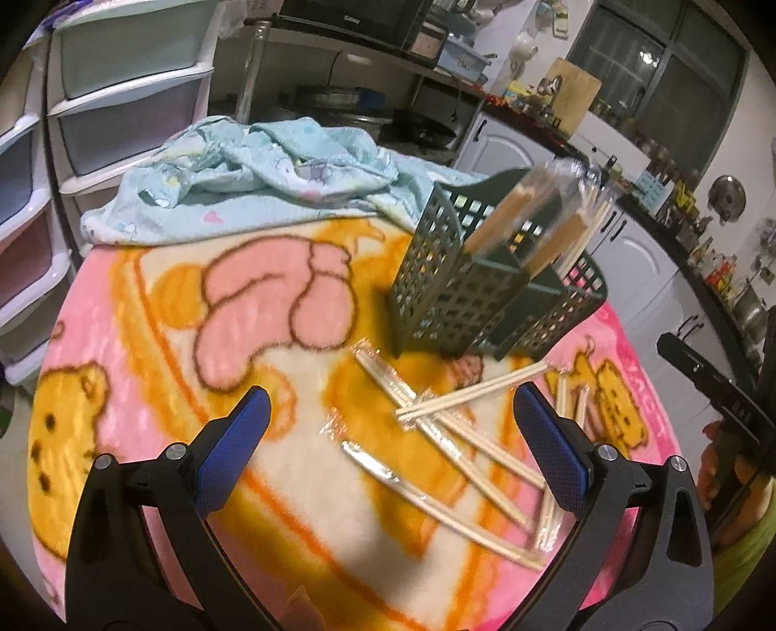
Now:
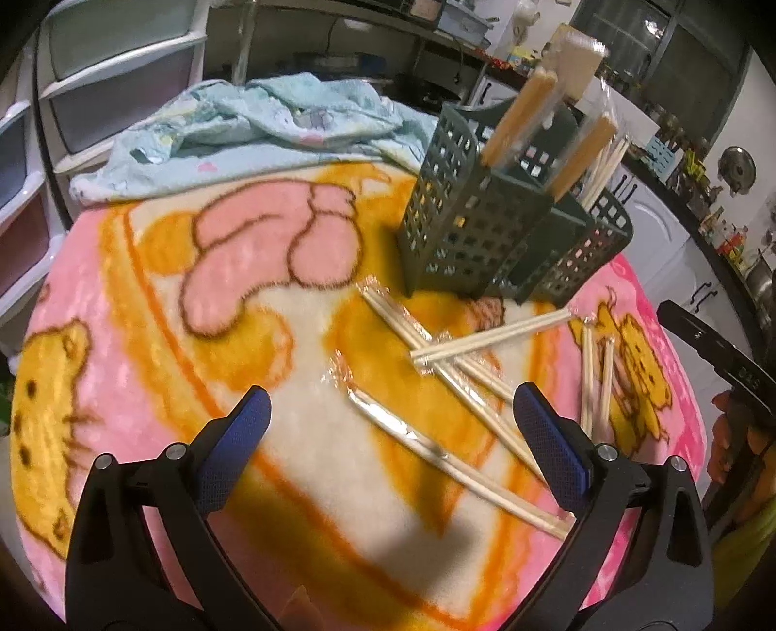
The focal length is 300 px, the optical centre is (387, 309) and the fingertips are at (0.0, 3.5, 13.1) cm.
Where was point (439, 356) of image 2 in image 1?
[421, 413]
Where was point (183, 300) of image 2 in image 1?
[196, 355]
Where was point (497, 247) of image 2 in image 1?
[477, 317]
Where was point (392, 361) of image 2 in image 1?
[380, 416]
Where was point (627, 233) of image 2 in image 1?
[602, 294]
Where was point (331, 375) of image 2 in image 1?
[328, 428]
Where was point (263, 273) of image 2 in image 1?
[268, 334]
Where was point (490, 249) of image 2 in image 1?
[471, 318]
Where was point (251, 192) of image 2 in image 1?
[255, 249]
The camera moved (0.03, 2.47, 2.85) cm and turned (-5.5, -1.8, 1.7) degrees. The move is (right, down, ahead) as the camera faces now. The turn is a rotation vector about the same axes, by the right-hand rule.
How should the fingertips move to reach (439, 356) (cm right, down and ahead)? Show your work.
In image 1: (421, 413)
Lens distortion: too large to triangulate
Depth ~ 18.2 cm
Right of the camera = (x - centre x) * depth / focal length = (439 - 387) * 18.2 / 300 = 3.2 cm
Down from the camera = (y - centre y) * depth / focal length = (356 - 309) * 18.2 / 300 = 2.9 cm
From the fingertips = (right, down, depth) - fingertips = (3.2, 2.9, 18.2) - (0.0, 3.5, 13.1) = (3.2, -0.6, 5.1) cm
Between the fingers? no
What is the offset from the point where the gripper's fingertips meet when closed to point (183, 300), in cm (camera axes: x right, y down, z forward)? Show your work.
In image 1: (196, 355)
Lens distortion: too large to triangulate
Depth ~ 16.0 cm
Right of the camera ~ -13.1 cm
Down from the camera ~ -0.6 cm
From the fingertips = (right, down, depth) - fingertips = (-13.1, -0.6, 16.0) - (0.0, 3.5, 13.1) = (-13.1, -4.1, 2.9) cm
Between the fingers? no
